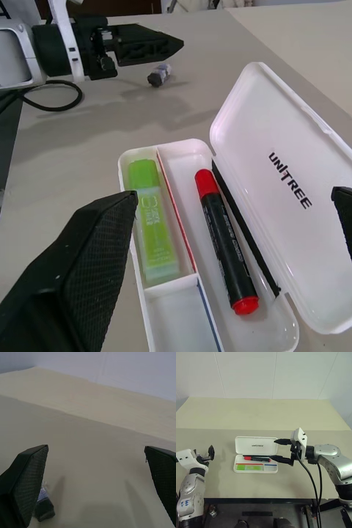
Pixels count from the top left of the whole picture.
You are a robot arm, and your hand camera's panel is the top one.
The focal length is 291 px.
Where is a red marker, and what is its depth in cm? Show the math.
Location: (224, 252)
Opposite edges: (214, 245), (236, 238)
Apparent size = √((236 − 214)² + (245 − 238)²) = 23 px
Actual size ≈ 1.8 cm
Depth = focal length × actual size / apparent size = 291 × 1.8 / 23 = 22.8 cm
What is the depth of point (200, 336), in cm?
17.9
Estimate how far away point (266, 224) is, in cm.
23.1
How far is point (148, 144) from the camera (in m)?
0.325
